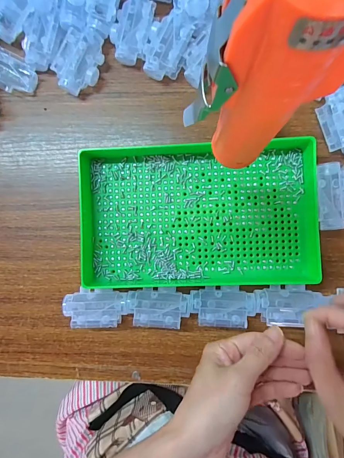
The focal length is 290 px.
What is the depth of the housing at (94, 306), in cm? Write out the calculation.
Opposite edges: (61, 308), (125, 308)
True size ≈ 7.1 cm
Size in pixels = 125 - 61 = 64 px
Depth = focal length · true size / size in pixels = 290 · 7.1 / 64 = 32.2 cm
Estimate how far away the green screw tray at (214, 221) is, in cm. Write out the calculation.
Opposite edges: (80, 217), (317, 209)
True size ≈ 25.6 cm
Size in pixels = √((317 - 80)² + (217 - 209)²) = 237 px
Depth = focal length · true size / size in pixels = 290 · 25.6 / 237 = 31.3 cm
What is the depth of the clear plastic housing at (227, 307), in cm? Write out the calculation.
Opposite edges: (190, 306), (255, 306)
True size ≈ 6.9 cm
Size in pixels = 255 - 190 = 65 px
Depth = focal length · true size / size in pixels = 290 · 6.9 / 65 = 30.8 cm
